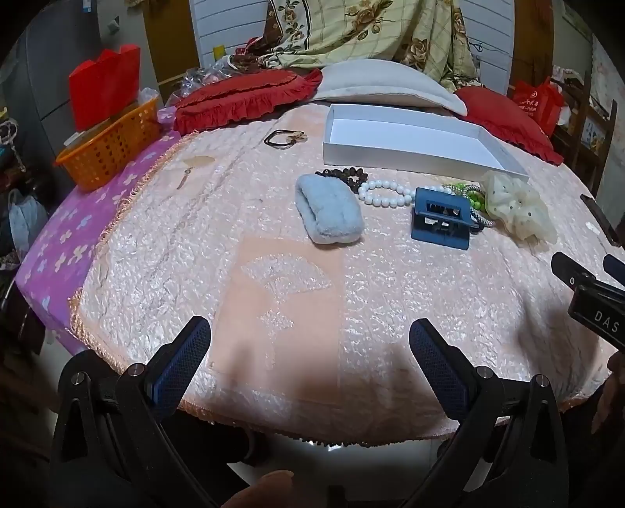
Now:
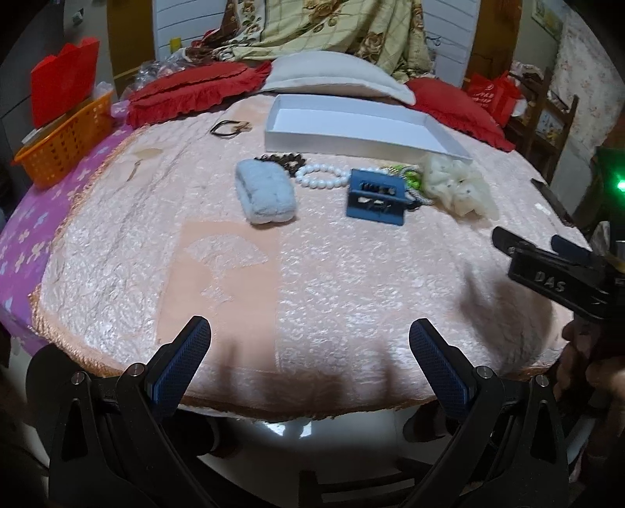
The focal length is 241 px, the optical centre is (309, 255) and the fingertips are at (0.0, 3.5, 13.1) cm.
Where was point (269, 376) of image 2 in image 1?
[328, 408]
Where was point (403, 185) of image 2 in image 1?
[469, 207]
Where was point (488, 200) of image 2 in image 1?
[547, 223]
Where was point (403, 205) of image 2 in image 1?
[468, 228]
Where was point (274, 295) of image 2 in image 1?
[339, 322]
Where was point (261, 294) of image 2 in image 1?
[325, 321]
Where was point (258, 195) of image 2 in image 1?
[323, 215]
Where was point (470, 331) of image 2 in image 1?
[526, 364]
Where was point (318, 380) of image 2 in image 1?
[378, 412]
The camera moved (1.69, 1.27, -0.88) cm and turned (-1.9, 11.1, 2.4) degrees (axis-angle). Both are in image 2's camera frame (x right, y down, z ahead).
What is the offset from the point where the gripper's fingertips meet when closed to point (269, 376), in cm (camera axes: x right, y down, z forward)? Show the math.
Match in image 1: (328, 408)
Lens distortion: too large to triangulate
Depth ≈ 14.2 cm
Right of the camera ≈ -2.6 cm
Down from the camera ≈ 7.9 cm
Offset = (right, down, depth) − fingertips = (-2.6, 7.9, 14.2) − (0.0, 3.5, 13.1) = (-2.6, 4.4, 1.1) cm
If I closed now, would that point be between the fingertips? no
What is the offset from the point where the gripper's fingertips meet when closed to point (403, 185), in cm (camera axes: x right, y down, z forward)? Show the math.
Match in image 1: (469, 207)
Lens distortion: too large to triangulate
Depth ≈ 24.0 cm
Right of the camera ≈ 10.3 cm
Down from the camera ≈ -7.6 cm
Offset = (right, down, depth) − fingertips = (10.3, -7.6, 24.0) − (0.0, 3.5, 13.1) = (10.3, -11.1, 10.9) cm
If I closed now, would that point be between the fingertips? no
